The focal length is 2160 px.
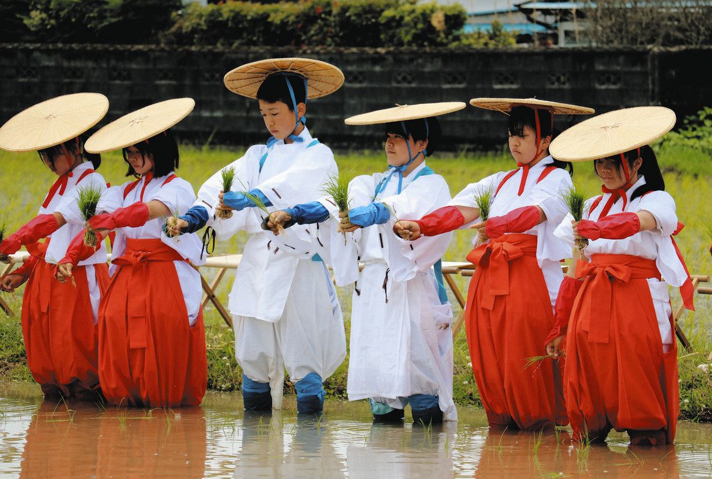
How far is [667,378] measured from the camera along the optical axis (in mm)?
11078

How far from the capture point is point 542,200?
11.8 metres

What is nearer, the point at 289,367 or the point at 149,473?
the point at 149,473

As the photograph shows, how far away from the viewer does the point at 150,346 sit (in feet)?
42.3

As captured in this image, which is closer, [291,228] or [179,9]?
[291,228]

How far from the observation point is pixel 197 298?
1344 cm

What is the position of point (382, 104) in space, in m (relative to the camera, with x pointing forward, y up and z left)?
(30.61, 1.91, -0.37)

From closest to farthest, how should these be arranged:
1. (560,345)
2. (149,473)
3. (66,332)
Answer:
(149,473), (560,345), (66,332)

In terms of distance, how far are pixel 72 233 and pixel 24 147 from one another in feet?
2.27

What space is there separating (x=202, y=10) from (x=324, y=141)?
4.03 meters

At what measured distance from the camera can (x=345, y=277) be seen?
41.1 feet

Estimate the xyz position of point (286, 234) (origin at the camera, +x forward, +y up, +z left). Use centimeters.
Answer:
(1264, 3, 40)

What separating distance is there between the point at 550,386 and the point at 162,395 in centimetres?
249

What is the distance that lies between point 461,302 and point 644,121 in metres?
4.91

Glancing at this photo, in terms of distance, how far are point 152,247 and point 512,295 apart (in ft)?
7.95

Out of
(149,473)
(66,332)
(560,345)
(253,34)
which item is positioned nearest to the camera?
(149,473)

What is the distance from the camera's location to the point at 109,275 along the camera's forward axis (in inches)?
543

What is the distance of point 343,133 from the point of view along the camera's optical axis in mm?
31359

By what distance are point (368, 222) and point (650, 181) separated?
1.58m

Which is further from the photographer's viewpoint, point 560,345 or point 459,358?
point 459,358

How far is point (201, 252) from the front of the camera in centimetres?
1337

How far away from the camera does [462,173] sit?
27.7m

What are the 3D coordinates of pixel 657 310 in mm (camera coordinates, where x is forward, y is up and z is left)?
(11195, -366, -1562)
